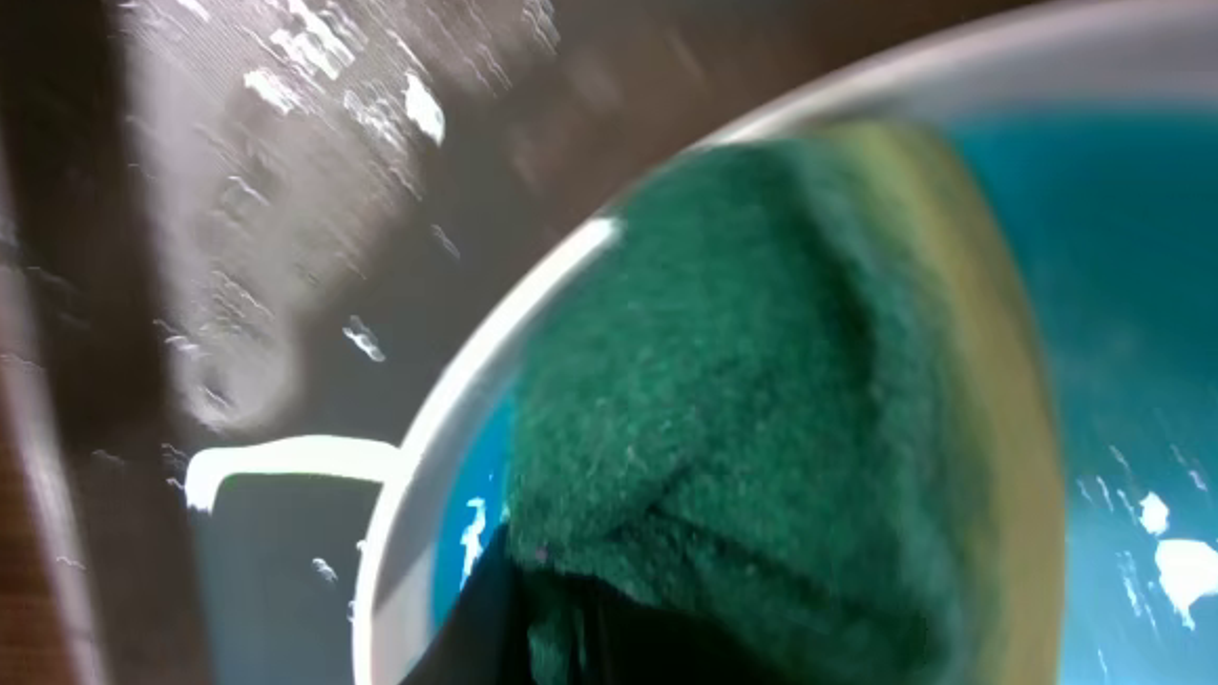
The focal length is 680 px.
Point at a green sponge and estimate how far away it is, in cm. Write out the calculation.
Pixel: (754, 459)
Endpoints: (517, 410), (1046, 408)
Size in pixels = √((1046 − 517)² + (410 − 408)²) = 529 px
True size ≈ 7.1 cm
Depth = focal length × true size / size in pixels = 680 × 7.1 / 529 = 9.1 cm
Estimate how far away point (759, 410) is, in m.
0.084
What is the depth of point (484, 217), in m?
0.095
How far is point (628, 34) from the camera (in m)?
0.085
